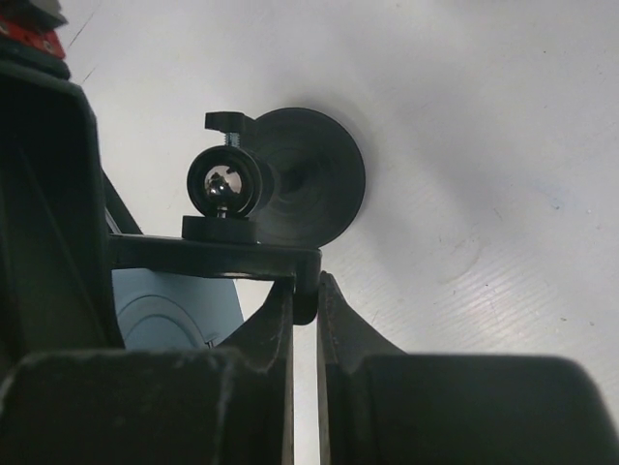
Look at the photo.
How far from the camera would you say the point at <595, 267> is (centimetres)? 25 centimetres
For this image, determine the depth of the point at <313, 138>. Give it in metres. 0.30 metres
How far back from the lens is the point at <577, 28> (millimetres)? 245 millimetres
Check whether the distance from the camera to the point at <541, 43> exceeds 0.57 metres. no
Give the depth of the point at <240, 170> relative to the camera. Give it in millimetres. 133 millimetres
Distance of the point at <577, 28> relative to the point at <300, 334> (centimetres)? 30 centimetres
